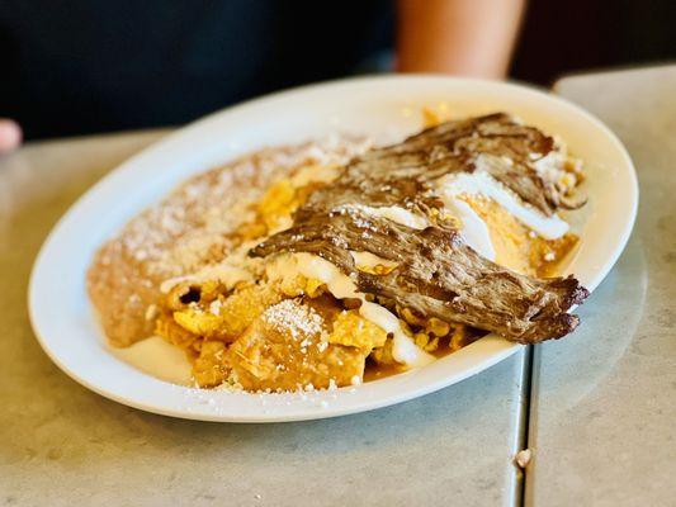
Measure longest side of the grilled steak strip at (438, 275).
13.6 cm

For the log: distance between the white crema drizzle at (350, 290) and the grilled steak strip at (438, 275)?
3.9 cm

